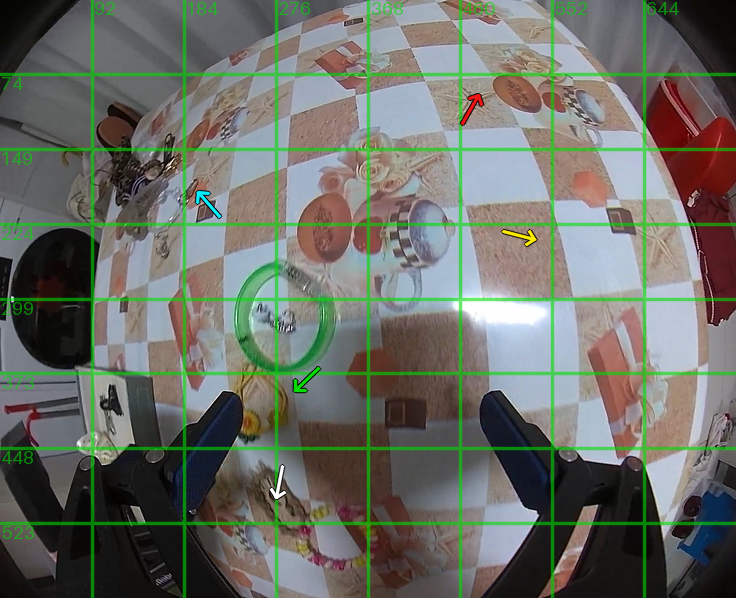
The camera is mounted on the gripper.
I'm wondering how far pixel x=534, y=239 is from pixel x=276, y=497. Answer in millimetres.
266 millimeters

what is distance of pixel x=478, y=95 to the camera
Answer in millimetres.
165 millimeters

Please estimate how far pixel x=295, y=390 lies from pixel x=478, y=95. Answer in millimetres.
272 millimeters

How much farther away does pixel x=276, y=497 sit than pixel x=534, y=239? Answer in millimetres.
37 millimeters

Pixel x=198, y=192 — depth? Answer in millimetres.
239 millimeters

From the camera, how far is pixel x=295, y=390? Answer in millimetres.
188 millimeters

